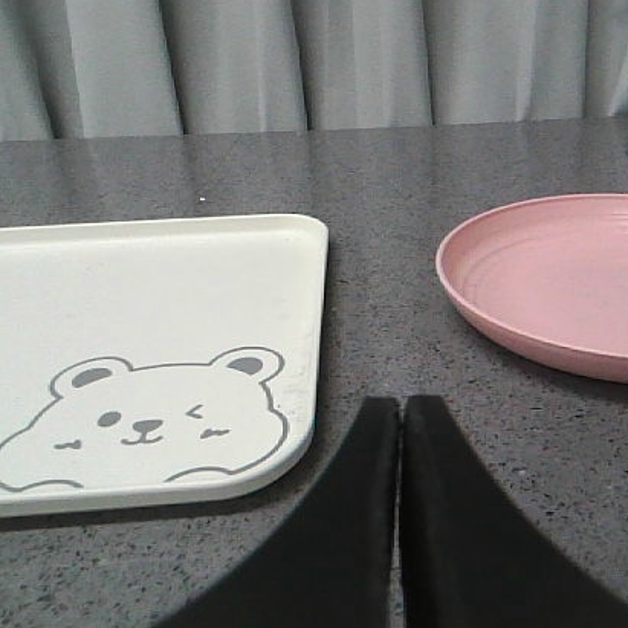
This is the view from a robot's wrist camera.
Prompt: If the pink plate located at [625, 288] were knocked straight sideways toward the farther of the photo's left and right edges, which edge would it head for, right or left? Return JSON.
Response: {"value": "left"}

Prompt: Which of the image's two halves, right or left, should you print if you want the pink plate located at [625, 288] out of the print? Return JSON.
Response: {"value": "left"}

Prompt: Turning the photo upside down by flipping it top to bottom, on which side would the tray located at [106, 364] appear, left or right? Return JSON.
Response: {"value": "left"}

